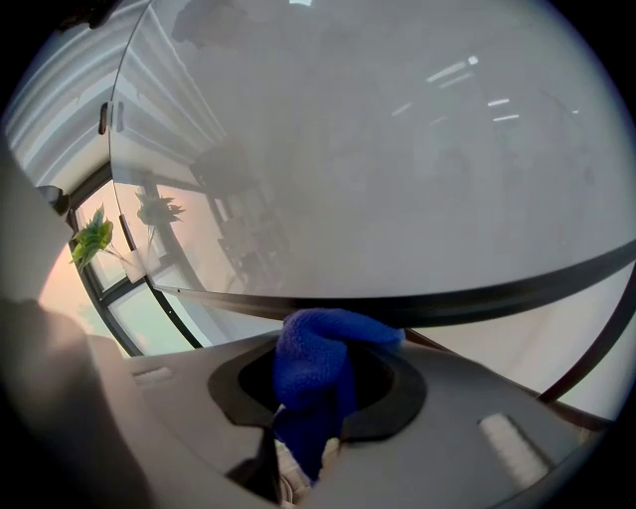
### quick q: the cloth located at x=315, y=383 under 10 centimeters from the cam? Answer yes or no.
yes

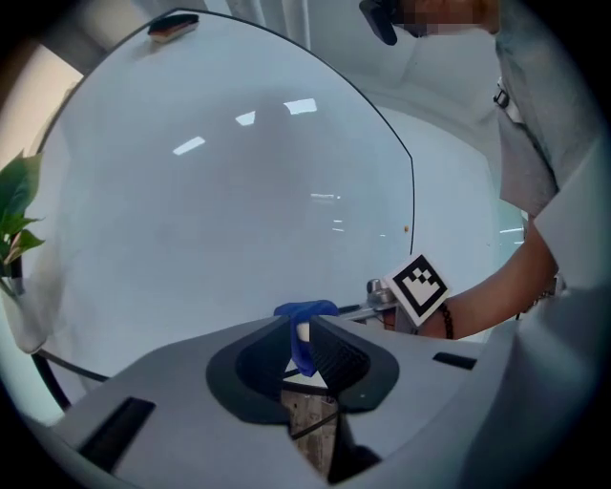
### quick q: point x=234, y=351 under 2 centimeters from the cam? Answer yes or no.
no

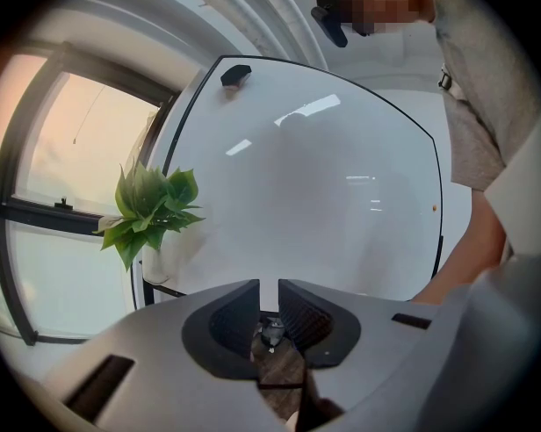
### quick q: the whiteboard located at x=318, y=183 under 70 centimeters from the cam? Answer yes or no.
yes

